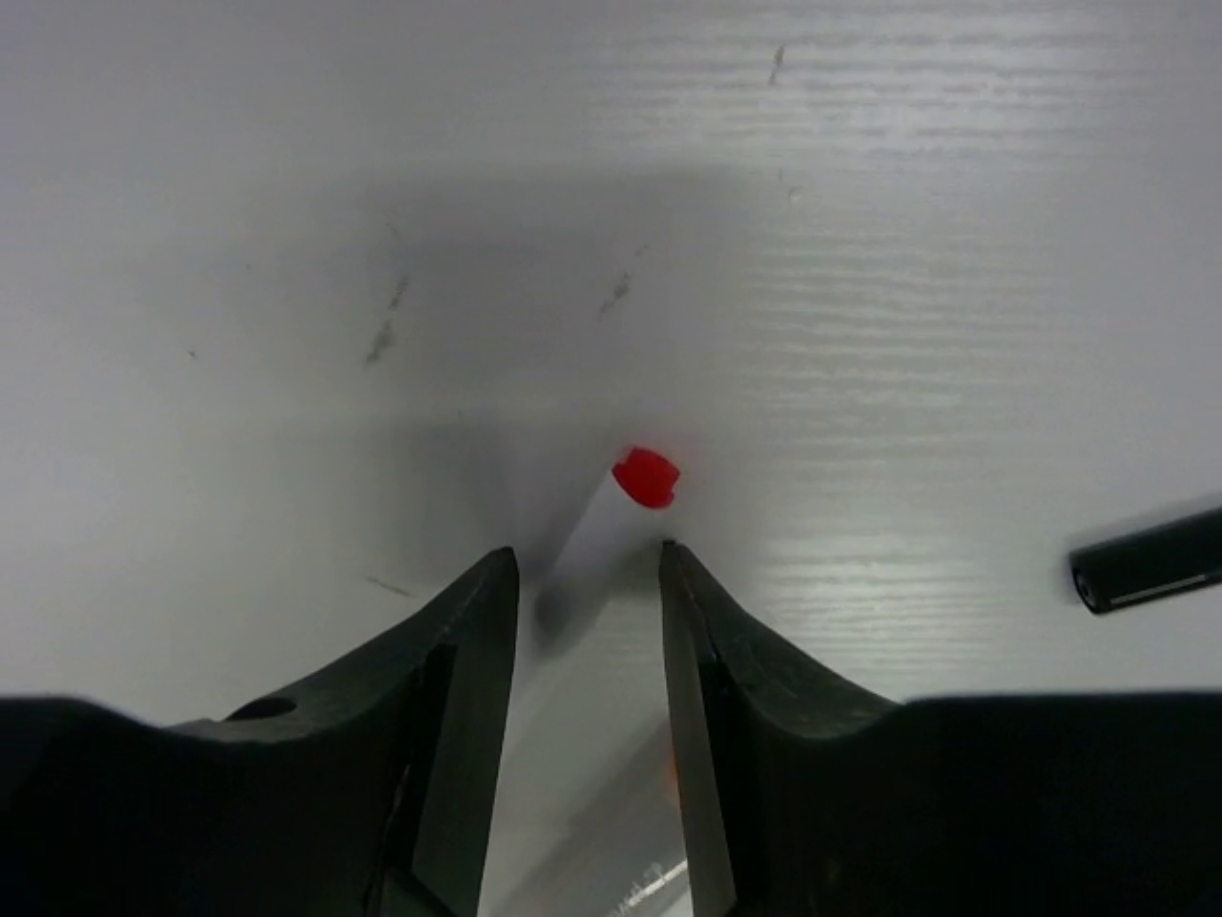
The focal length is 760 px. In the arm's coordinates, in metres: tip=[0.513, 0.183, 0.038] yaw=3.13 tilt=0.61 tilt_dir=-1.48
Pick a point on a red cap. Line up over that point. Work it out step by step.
Red cap: pixel (646, 476)
Where the gripper would land: (590, 554)
Gap right in the image ≈ 0.012 m
Gap up in the image ≈ 0.017 m
Image right, in the arm's axes = (cos(yaw), sin(yaw)) = (cos(3.13), sin(3.13)) = (-1.000, 0.012)
Image up, in the arm's axes = (-sin(yaw), cos(yaw)) = (-0.012, -1.000)
Move = gap right × image right + gap up × image up = 0.012 × (-1.000, 0.012) + 0.017 × (-0.012, -1.000) = (-0.012, -0.017) m
Goal = tip + move = (0.513, 0.183) + (-0.012, -0.017) = (0.501, 0.166) m
Distance to move = √((-0.012)² + (-0.017)²) = 0.021 m
Lined up already (within 0.02 m)? 0.021 ≥ 0.02, so no
